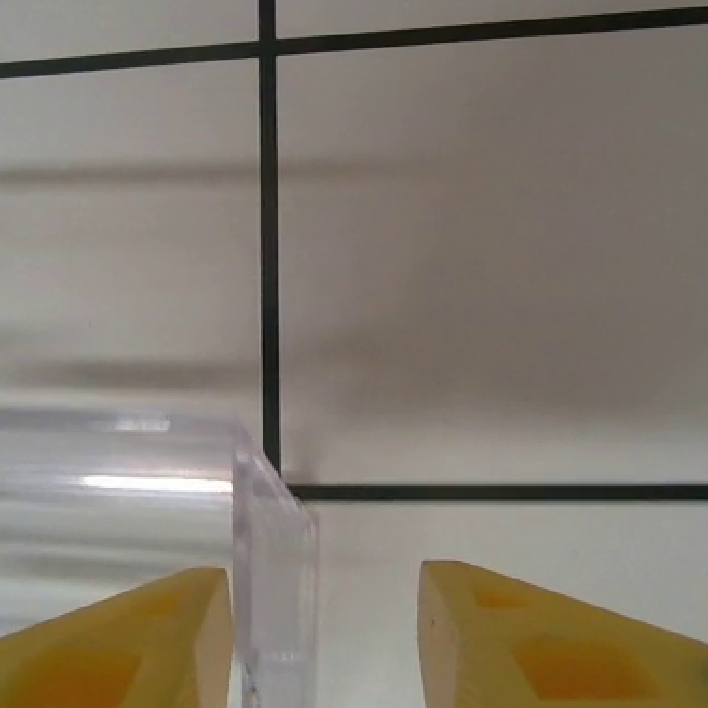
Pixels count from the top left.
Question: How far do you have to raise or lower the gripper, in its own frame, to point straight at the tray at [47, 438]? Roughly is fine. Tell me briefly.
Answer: It's 2 centimetres down.

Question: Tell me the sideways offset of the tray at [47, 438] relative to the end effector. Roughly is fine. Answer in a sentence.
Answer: Compared with the fingertips, the tray at [47, 438] sits off to the side by 6 centimetres to the left.

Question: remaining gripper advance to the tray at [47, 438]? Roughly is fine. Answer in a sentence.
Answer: The forward offset of the tray at [47, 438] from the gripper's fingertips along the gripper's pointing direction is 7 centimetres.

